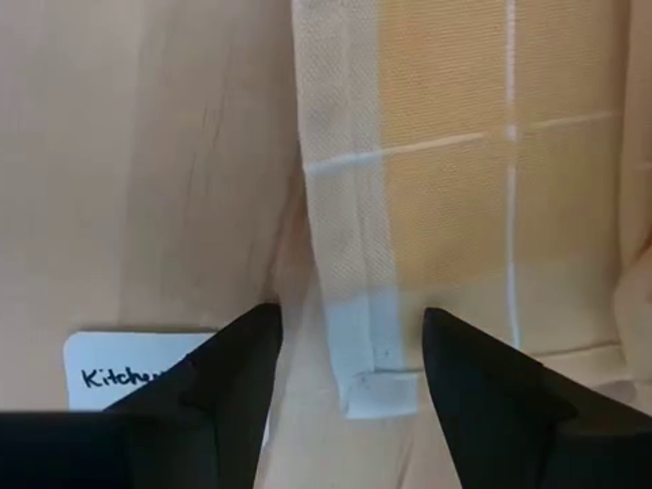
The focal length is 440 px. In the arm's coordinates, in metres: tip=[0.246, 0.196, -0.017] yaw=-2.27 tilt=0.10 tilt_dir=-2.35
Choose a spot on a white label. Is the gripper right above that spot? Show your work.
White label: pixel (132, 374)
Where the gripper would land: (353, 320)
Offset right in the picture ≈ -0.055 m
Offset up in the picture ≈ -0.009 m
Picture right, in the arm's axes = (cos(yaw), sin(yaw)) = (cos(-2.27), sin(-2.27)) = (-0.644, -0.765)
Picture up, in the arm's axes = (-sin(yaw), cos(yaw)) = (0.765, -0.644)
Move = offset right × picture right + offset up × picture up = -0.055 × (-0.644, -0.765) + (-0.009) × (0.765, -0.644) = (0.029, 0.048) m
Goal = tip + move = (0.246, 0.196) + (0.029, 0.048) = (0.275, 0.244) m
Distance to move = √(0.029² + 0.048²) = 0.056 m
Lined up (within 0.02 m)? 0.056 ≥ 0.02, so no
